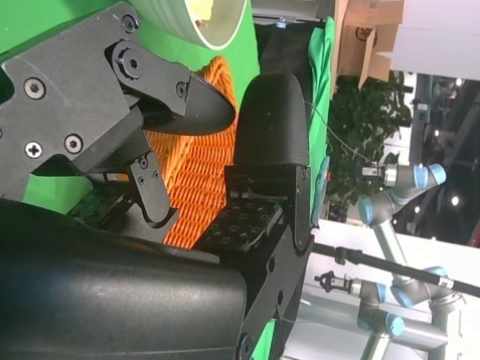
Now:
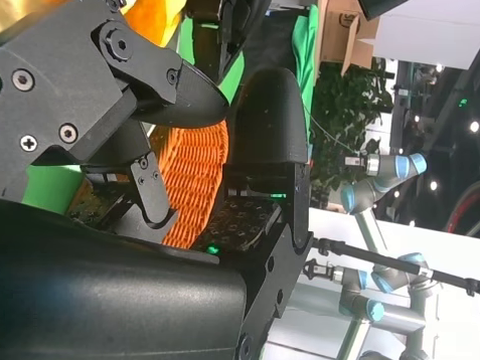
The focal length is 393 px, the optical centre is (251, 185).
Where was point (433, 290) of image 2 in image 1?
[455, 305]
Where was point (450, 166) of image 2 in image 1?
[472, 181]
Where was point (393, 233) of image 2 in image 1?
[413, 247]
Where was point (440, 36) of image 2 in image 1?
[458, 48]
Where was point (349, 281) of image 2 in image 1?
[368, 294]
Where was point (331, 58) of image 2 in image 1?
[348, 72]
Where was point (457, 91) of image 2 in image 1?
[478, 104]
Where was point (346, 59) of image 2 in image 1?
[363, 72]
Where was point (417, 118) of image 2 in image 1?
[436, 132]
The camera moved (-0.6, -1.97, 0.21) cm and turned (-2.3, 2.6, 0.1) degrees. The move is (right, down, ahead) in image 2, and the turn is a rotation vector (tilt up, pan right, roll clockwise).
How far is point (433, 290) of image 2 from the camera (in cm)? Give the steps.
In image 1: (455, 305)
Lens distortion: small
Without the rotation = (455, 305) rotated by (2.3, -2.6, -0.1) degrees = (431, 285)
Shift in y = 285 − 290 = -5 px, too small to triangulate
Depth by eye ≈ 170.5 cm
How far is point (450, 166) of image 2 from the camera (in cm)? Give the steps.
In image 1: (472, 181)
Lens distortion: small
Without the rotation = (472, 181) rotated by (2.3, -2.6, -0.1) degrees = (449, 165)
Shift in x = 449 − 450 = -1 px, too small to triangulate
Depth by eye ≈ 552.3 cm
